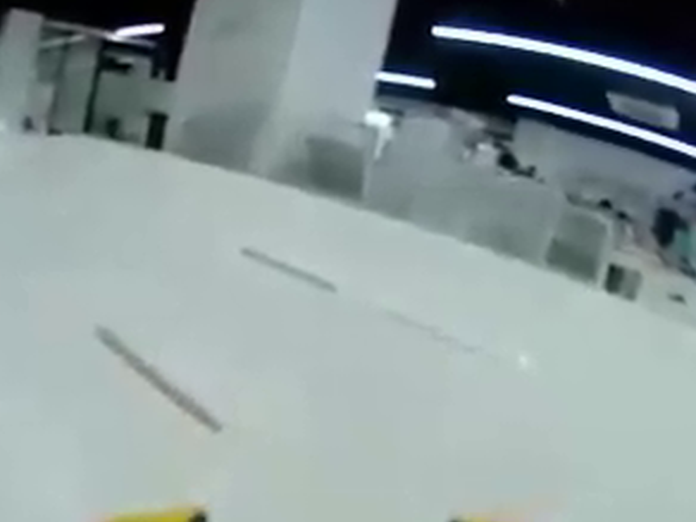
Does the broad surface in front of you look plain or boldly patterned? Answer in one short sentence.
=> It looks plain and pale, with no bold pattern.
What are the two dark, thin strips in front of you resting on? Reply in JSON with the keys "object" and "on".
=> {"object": "two dark, thin strips", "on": "white surface"}
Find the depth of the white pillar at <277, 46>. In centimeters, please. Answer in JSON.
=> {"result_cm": 289}
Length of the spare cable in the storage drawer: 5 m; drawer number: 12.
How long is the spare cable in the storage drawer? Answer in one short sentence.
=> The spare cable is 5 m long.
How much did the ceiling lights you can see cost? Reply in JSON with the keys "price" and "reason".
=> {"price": null, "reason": "The photo can't show what the lights cost."}
